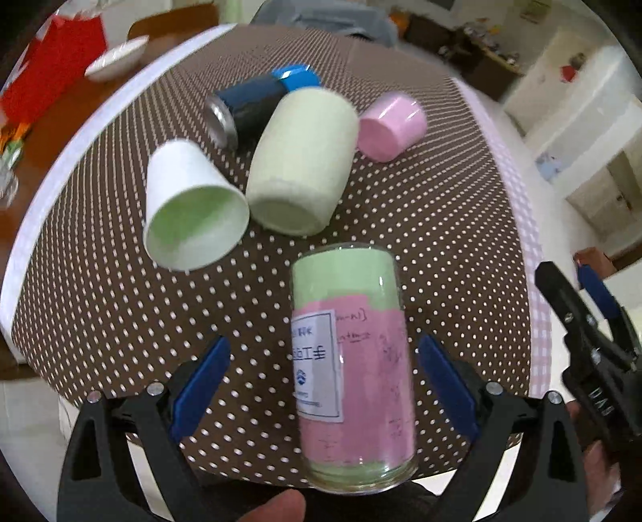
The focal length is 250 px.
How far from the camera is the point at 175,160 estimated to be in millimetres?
137

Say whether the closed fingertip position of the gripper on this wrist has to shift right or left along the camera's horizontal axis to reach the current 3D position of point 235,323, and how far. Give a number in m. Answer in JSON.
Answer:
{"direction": "left", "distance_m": 0.061}

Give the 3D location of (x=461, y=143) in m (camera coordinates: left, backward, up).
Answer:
(-0.214, -0.301, 0.194)

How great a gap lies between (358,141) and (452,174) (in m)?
0.131

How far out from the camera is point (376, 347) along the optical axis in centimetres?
11.0

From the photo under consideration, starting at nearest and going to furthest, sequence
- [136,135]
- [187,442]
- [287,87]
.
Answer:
1. [187,442]
2. [287,87]
3. [136,135]

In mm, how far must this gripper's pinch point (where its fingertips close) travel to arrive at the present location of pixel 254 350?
58

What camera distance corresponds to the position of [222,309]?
16.4 centimetres

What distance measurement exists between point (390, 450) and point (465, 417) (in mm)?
52

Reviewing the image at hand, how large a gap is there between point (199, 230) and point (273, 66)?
327 mm

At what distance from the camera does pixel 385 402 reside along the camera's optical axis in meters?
0.102

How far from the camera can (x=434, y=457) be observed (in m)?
0.145

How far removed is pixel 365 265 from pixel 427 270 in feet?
0.363

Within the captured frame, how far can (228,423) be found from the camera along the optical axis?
0.447 feet

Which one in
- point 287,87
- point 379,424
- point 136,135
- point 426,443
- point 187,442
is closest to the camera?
point 379,424

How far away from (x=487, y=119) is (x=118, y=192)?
0.667 meters

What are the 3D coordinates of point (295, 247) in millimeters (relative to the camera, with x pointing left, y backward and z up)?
(21, -191, 16)

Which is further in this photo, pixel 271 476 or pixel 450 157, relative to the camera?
pixel 450 157

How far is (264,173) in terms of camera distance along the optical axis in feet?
0.483

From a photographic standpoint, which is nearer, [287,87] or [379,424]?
[379,424]

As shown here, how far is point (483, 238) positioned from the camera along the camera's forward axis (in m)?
0.237

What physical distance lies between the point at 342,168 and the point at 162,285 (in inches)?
6.15

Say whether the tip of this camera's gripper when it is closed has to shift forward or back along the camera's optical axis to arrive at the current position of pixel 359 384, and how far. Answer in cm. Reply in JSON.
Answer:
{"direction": "back", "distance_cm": 2.6}

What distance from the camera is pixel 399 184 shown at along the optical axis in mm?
237

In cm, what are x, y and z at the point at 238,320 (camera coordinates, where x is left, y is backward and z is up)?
(5.9, -16.4, -3.6)

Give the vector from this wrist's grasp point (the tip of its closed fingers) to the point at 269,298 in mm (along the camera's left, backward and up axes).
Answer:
(37, -43, 14)

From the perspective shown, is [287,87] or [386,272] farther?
[287,87]
